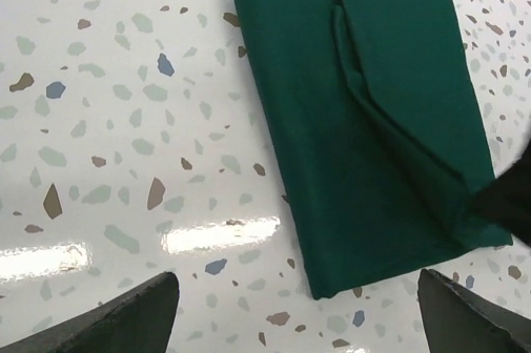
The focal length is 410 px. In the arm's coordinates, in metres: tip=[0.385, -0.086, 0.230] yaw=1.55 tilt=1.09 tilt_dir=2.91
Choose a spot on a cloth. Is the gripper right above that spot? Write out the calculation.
Cloth: at (360, 69)
Spot straight below the gripper: (211, 284)
Offset right in the picture ~ 0.126 m
Offset up in the picture ~ 0.209 m
Picture right, in the arm's axes = (cos(yaw), sin(yaw)) = (cos(1.55), sin(1.55)) = (0.021, 1.000)
Picture up, in the arm's axes = (-sin(yaw), cos(yaw)) = (-1.000, 0.021)
Move = offset right * picture right + offset up * picture up = 0.126 * (0.021, 1.000) + 0.209 * (-1.000, 0.021) = (-0.206, 0.130) m
Target = tip + move = (0.385, -0.086) + (-0.206, 0.130) = (0.179, 0.044) m
Length of the move = sqrt((-0.206)**2 + 0.130**2) = 0.244 m
Lined up (within 0.02 m)? 0.244 >= 0.02, so no
